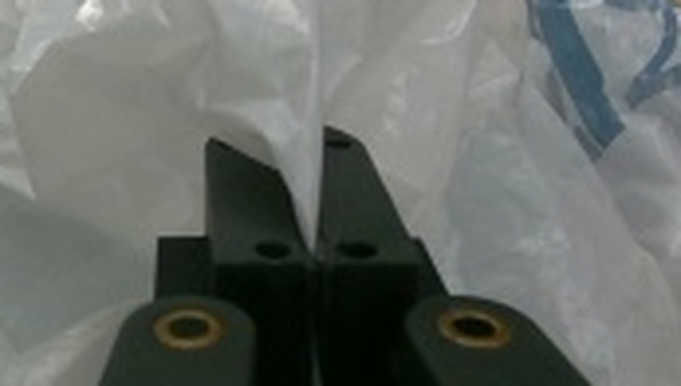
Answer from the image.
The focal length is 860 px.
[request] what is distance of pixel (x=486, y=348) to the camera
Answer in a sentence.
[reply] Along the camera's viewing axis, pixel (x=486, y=348) is 7.4 centimeters out.
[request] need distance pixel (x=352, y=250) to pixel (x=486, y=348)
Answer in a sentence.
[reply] The actual distance between pixel (x=352, y=250) and pixel (x=486, y=348) is close to 1.8 centimeters.
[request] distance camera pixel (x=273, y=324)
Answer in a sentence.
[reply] The z-distance from the camera to pixel (x=273, y=324) is 8.3 centimeters.
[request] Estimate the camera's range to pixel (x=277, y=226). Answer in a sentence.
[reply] Pixel (x=277, y=226) appears at a camera distance of 9.0 centimeters.
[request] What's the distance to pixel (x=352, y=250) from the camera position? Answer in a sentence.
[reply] The camera is separated from pixel (x=352, y=250) by 8.6 centimeters.
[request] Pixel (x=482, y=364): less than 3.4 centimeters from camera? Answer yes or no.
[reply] no
